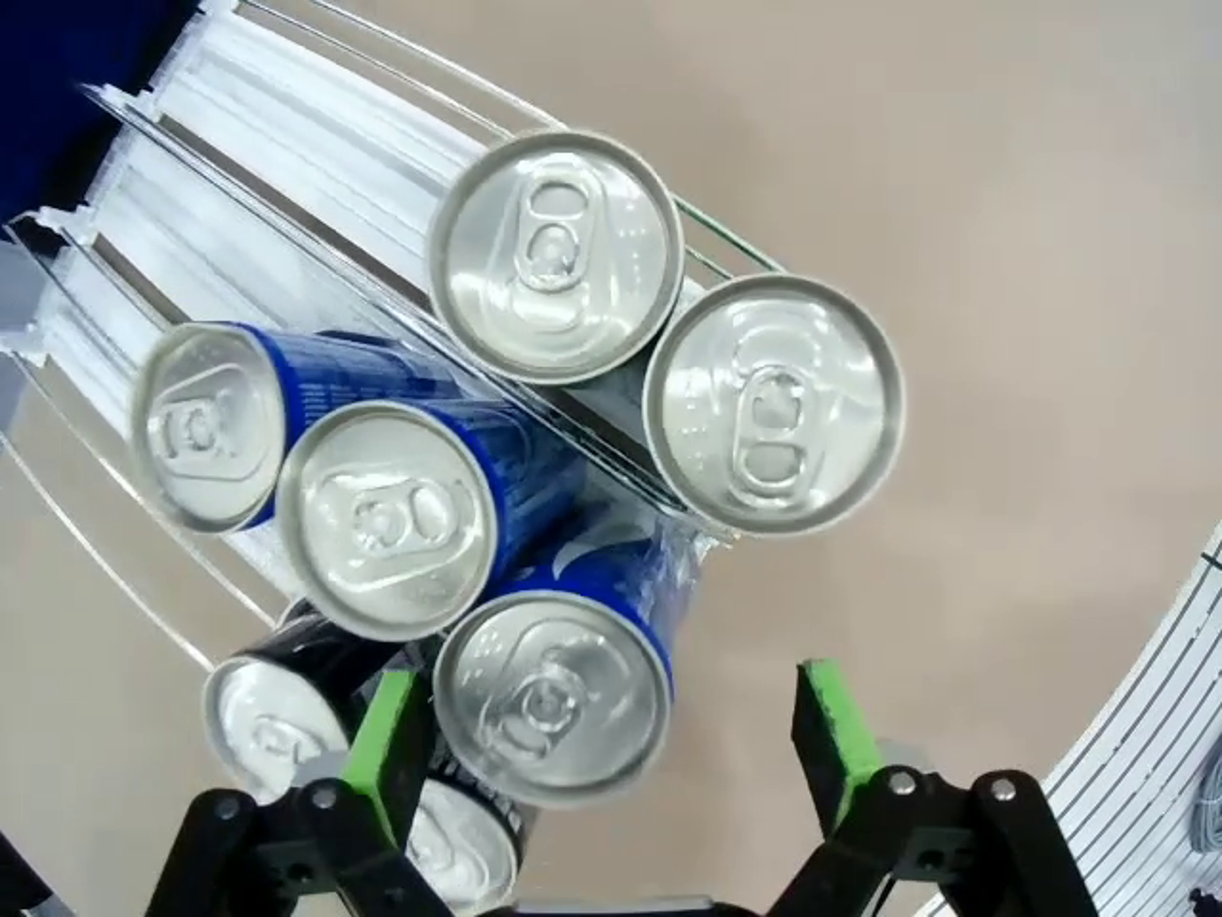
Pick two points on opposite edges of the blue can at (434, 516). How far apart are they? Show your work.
Real size ~ 5.0 cm
Endpoints: (333, 415), (498, 580)
Size in the image = sqrt((498 - 333)**2 + (580 - 415)**2) = 233 px
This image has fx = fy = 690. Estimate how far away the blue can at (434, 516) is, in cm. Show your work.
Depth = focal length * real size / size in the image = 690 * 5.0 / 233 = 14.8 cm
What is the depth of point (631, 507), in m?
0.267
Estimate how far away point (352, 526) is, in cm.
14.2
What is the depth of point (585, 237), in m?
0.130
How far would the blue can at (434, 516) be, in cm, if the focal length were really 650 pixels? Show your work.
Depth = focal length * real size / size in the image = 650 * 5.0 / 233 = 13.9 cm
